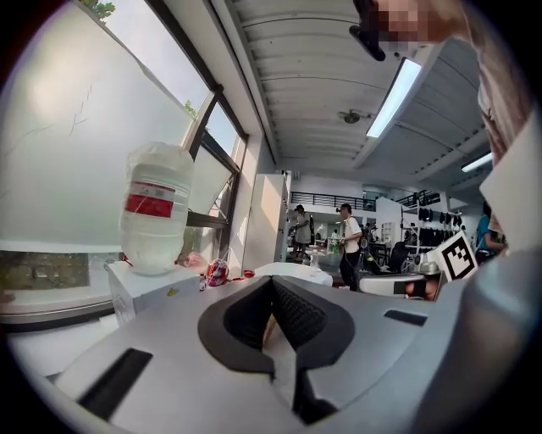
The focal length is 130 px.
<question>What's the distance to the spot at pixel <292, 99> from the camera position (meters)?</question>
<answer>1.31 m</answer>
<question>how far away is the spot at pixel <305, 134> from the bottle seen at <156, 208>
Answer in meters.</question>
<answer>2.30 m</answer>
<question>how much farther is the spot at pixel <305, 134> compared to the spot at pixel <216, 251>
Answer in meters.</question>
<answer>0.25 m</answer>
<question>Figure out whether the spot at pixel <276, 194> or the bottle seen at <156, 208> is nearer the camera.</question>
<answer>The bottle seen at <156, 208></answer>
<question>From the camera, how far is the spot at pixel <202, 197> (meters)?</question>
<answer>1.25 m</answer>
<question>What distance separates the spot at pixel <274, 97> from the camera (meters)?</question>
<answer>1.30 m</answer>
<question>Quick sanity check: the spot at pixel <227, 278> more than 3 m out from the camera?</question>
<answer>No</answer>
